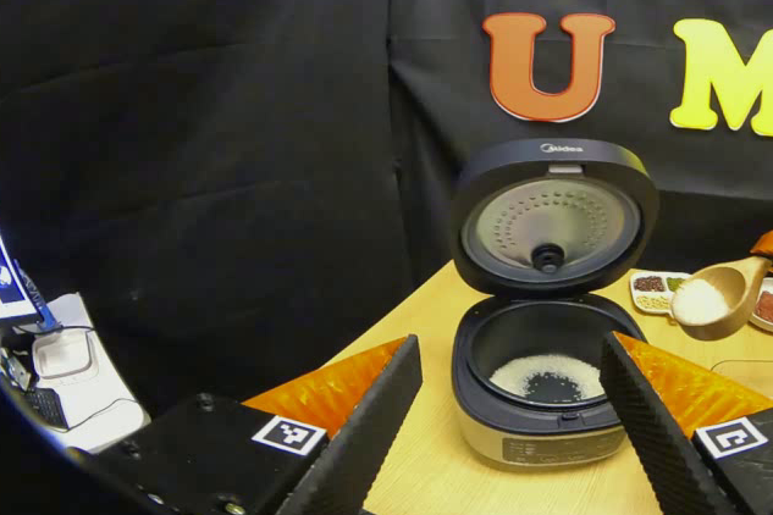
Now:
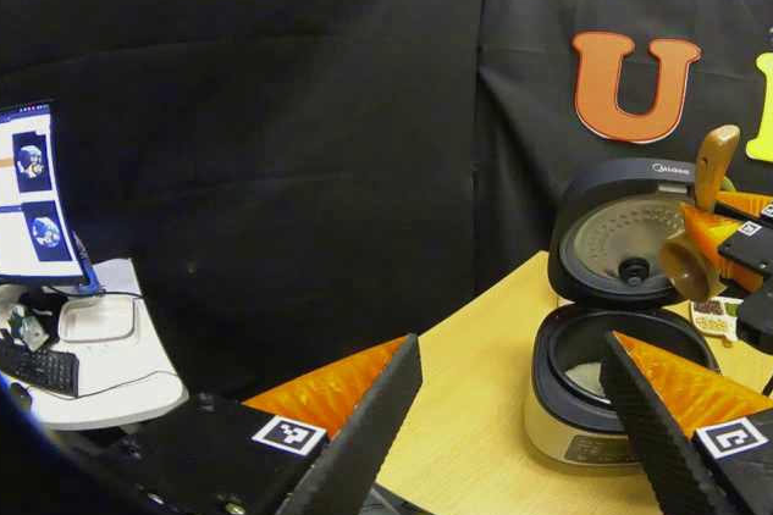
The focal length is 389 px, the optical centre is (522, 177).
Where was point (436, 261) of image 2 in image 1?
[372, 263]
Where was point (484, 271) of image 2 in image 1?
[418, 270]
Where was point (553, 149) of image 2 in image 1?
[472, 137]
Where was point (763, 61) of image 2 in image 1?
[681, 28]
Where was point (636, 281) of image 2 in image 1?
[551, 268]
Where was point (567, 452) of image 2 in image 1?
[504, 454]
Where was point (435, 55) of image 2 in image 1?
[343, 53]
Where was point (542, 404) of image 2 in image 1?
[462, 406]
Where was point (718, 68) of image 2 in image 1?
[635, 39]
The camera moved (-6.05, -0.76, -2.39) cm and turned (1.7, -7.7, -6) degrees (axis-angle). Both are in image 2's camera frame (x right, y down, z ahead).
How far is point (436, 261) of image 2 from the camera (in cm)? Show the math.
In image 1: (372, 263)
Lens distortion: too large to triangulate
Depth ≈ 101.5 cm
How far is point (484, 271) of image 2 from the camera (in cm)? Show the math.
In image 1: (418, 270)
Lens distortion: too large to triangulate
Depth ≈ 110.1 cm
